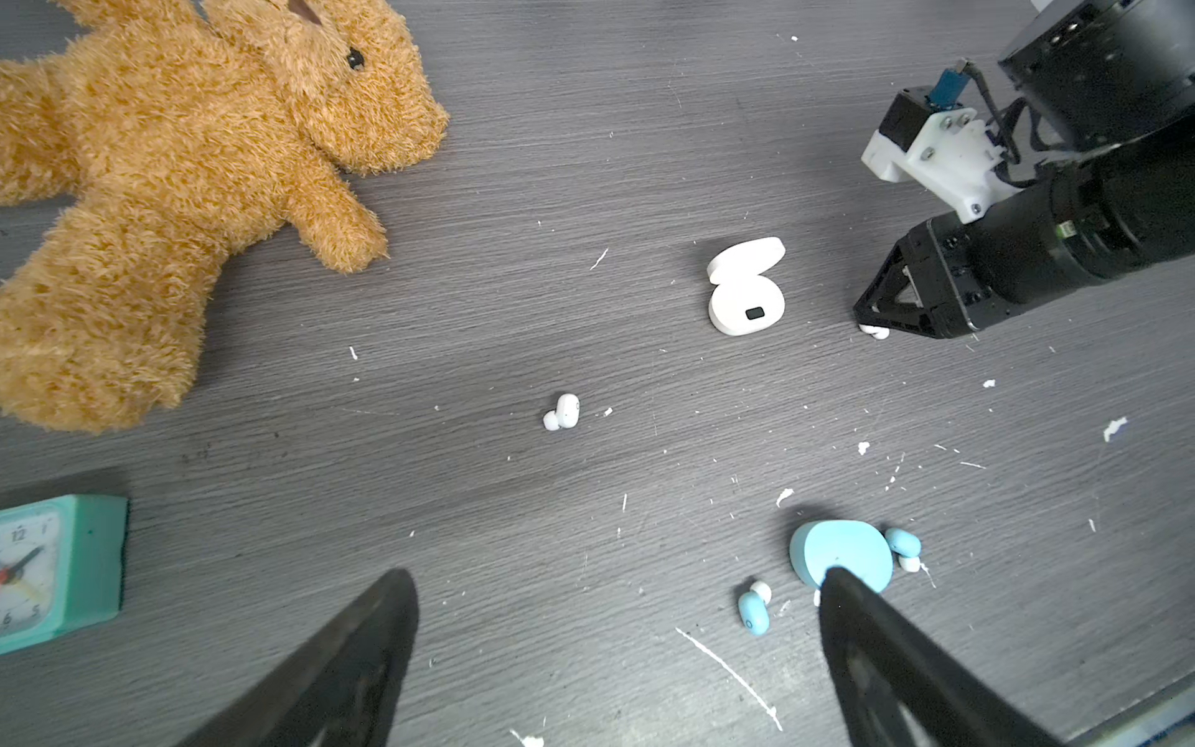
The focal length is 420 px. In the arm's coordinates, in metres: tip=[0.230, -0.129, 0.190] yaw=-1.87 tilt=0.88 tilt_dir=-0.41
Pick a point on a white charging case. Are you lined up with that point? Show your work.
White charging case: pixel (749, 299)
Spot straight below the gripper: (571, 567)
Error right in the picture ~ 0.128 m
Error up in the picture ~ 0.170 m
Picture right, in the arm's axes = (cos(yaw), sin(yaw)) = (cos(-1.87), sin(-1.87)) = (-0.295, -0.956)
Picture up, in the arm's axes = (-sin(yaw), cos(yaw)) = (0.956, -0.295)
Move = error right * picture right + error up * picture up = 0.128 * (-0.295, -0.956) + 0.170 * (0.956, -0.295) = (0.125, -0.173) m
Target = tip + move = (0.230, -0.129) + (0.125, -0.173) = (0.355, -0.302) m
Length of the move = sqrt(0.125**2 + (-0.173)**2) = 0.213 m
Lined up (within 0.02 m)? 0.213 >= 0.02, so no
